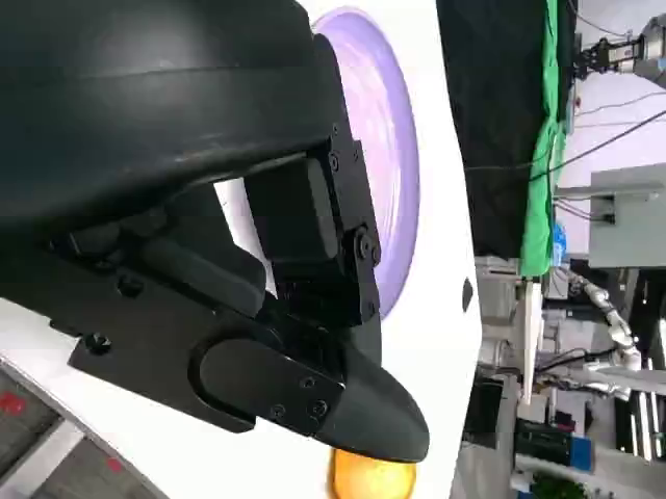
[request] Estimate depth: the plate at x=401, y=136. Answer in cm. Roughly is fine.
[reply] 34 centimeters.
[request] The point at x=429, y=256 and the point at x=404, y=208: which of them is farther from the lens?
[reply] The point at x=429, y=256.
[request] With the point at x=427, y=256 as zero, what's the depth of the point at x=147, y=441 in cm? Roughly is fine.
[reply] -31 centimeters.
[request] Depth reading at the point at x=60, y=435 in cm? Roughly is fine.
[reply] 66 centimeters.
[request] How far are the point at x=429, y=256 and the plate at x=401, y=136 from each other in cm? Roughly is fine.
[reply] 18 centimeters.
